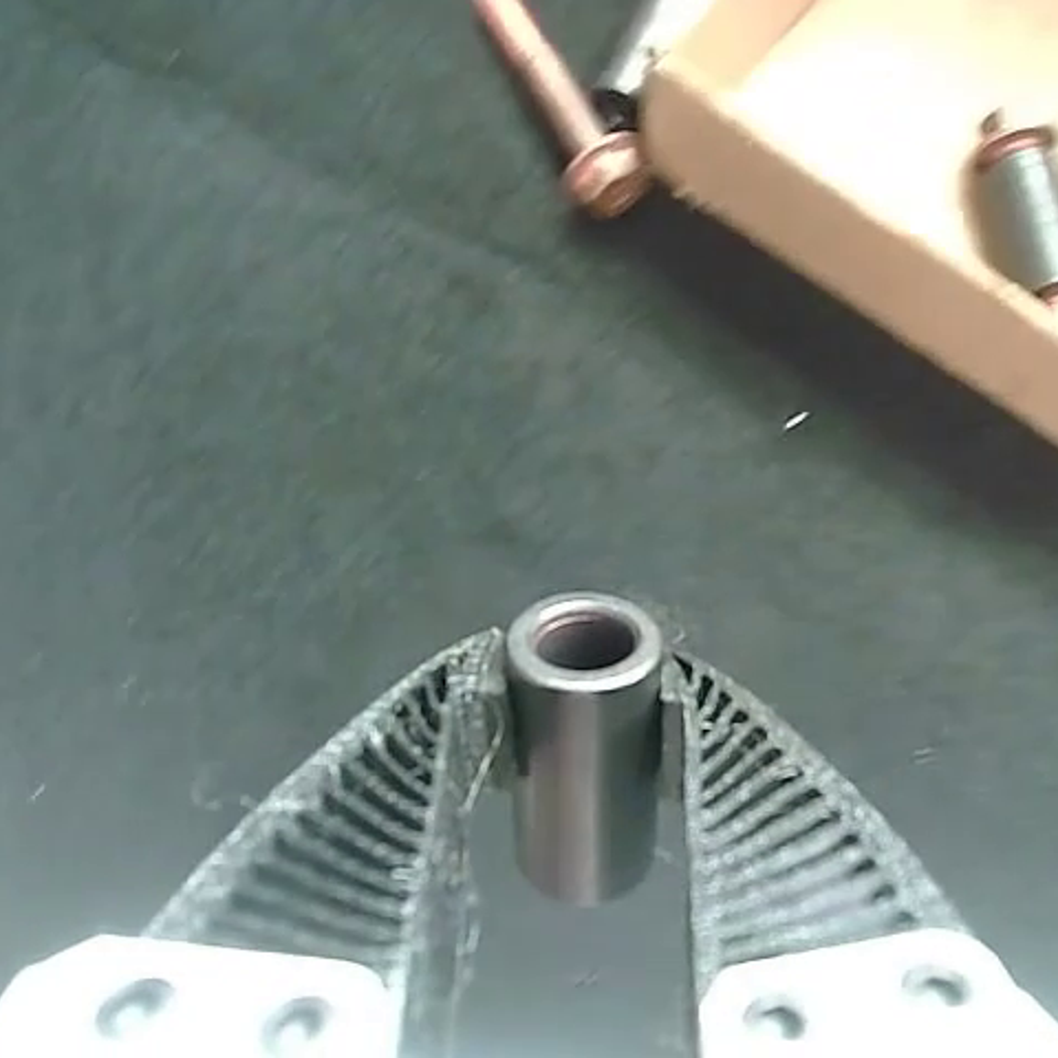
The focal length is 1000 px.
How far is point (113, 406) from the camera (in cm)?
26.4
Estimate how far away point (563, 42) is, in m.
0.283
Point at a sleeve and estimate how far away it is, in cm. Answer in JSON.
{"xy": [585, 772], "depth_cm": 12.1}
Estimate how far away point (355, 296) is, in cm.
27.0
